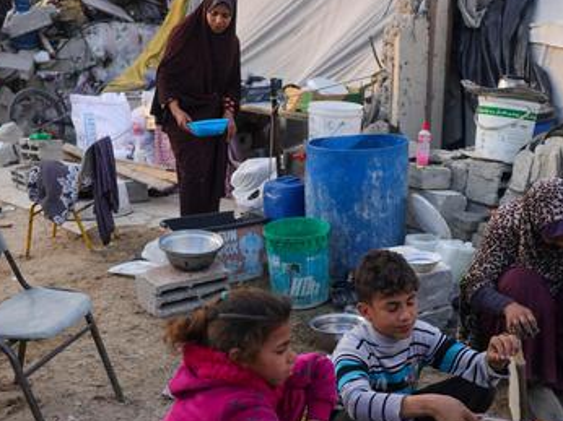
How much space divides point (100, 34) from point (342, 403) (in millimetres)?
12158

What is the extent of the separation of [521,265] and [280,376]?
189 cm

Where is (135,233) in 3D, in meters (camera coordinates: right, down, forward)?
(-1.41, 0.23, 7.04)

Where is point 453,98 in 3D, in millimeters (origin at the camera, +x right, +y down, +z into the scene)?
(1875, -1214, 8012)

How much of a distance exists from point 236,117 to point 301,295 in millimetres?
4235

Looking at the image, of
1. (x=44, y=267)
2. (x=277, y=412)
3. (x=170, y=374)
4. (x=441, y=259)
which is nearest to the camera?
(x=277, y=412)

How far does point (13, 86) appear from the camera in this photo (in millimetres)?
12755

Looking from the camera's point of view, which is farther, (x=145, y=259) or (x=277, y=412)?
(x=145, y=259)

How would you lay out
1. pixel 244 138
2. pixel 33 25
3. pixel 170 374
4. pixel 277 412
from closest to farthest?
1. pixel 277 412
2. pixel 170 374
3. pixel 244 138
4. pixel 33 25

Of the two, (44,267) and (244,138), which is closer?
(44,267)

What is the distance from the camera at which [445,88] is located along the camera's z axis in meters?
7.89

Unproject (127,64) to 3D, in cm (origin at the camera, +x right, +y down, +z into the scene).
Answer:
(-290, -274, 1406)

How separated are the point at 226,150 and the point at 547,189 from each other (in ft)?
11.0

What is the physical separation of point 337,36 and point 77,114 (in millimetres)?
3886

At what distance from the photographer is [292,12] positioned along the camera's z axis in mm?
11706

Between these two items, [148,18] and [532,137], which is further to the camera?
[148,18]

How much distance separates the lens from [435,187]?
611cm

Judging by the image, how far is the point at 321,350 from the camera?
4.41 meters

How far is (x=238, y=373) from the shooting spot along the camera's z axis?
2053 millimetres

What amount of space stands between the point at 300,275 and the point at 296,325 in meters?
0.35

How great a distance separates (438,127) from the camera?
7.70m

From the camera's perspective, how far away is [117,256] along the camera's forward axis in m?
6.34

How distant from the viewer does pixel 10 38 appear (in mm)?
12878
